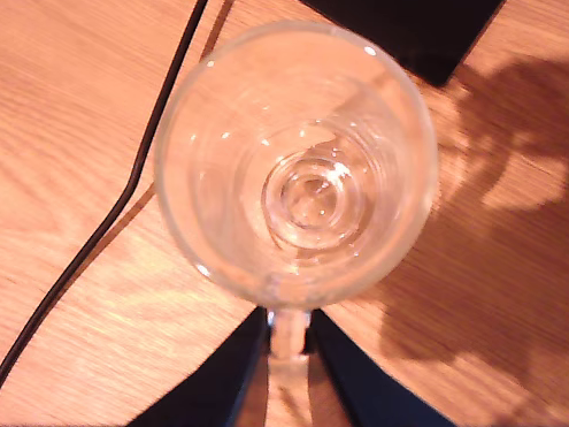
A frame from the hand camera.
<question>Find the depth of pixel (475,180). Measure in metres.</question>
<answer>That's 0.223m.</answer>
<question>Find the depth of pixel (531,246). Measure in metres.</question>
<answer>0.220m from the camera.</answer>
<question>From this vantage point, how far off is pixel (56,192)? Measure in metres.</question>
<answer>That's 0.242m.</answer>
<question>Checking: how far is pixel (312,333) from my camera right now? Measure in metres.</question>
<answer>Its depth is about 0.114m.</answer>
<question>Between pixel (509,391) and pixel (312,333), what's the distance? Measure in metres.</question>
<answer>The distance is about 0.144m.</answer>
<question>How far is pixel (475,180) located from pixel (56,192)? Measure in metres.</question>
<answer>Around 0.187m, point to point.</answer>
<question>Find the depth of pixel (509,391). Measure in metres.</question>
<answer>I'd estimate 0.218m.</answer>
